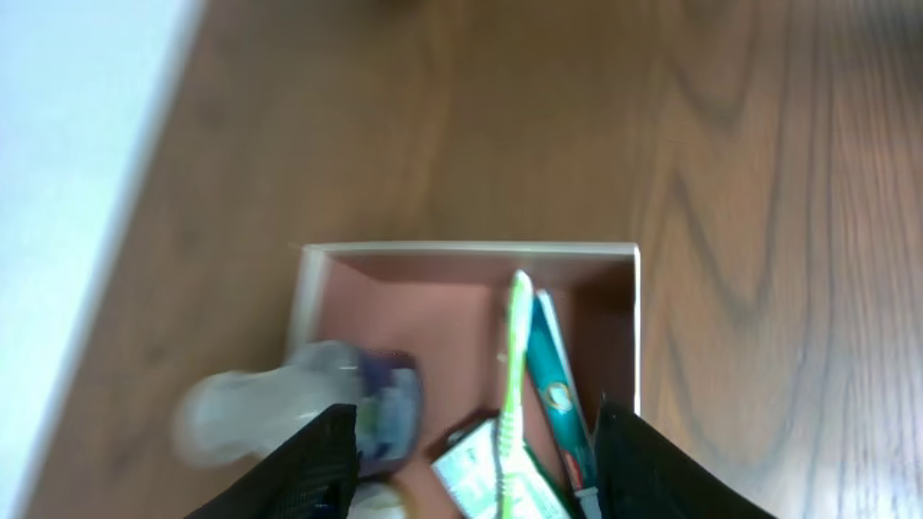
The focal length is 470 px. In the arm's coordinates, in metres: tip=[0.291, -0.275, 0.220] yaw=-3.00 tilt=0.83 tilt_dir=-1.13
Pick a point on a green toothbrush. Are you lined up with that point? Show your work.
Green toothbrush: at (511, 433)
Going straight down, the gripper lands at: (563, 421)
Gap right in the picture: about -0.029 m
Gap up in the picture: about -0.007 m
Picture right, in the arm's axes = (cos(yaw), sin(yaw)) = (cos(-3.00), sin(-3.00)) = (-0.990, -0.141)
Picture up, in the arm's axes = (-sin(yaw), cos(yaw)) = (0.141, -0.990)
Move = gap right * picture right + gap up * picture up = -0.029 * (-0.990, -0.141) + (-0.007) * (0.141, -0.990) = (0.028, 0.011) m
Target = tip + move = (0.291, -0.275) + (0.028, 0.011) = (0.319, -0.264) m
Distance to move = sqrt(0.028^2 + 0.011^2) = 0.030 m
Lined up (within 0.02 m)? 0.030 >= 0.02, so no
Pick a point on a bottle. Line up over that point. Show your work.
Bottle: at (245, 410)
Going straight down, the gripper lands at: (563, 421)
Gap right in the picture: about -0.124 m
Gap up in the picture: about 0.003 m
Picture right, in the arm's axes = (cos(yaw), sin(yaw)) = (cos(-3.00), sin(-3.00)) = (-0.990, -0.141)
Picture up, in the arm's axes = (-sin(yaw), cos(yaw)) = (0.141, -0.990)
Move = gap right * picture right + gap up * picture up = -0.124 * (-0.990, -0.141) + 0.003 * (0.141, -0.990) = (0.123, 0.015) m
Target = tip + move = (0.291, -0.275) + (0.123, 0.015) = (0.414, -0.260) m
Distance to move = sqrt(0.123^2 + 0.015^2) = 0.124 m
Lined up already (within 0.02 m)? 0.124 >= 0.02, so no
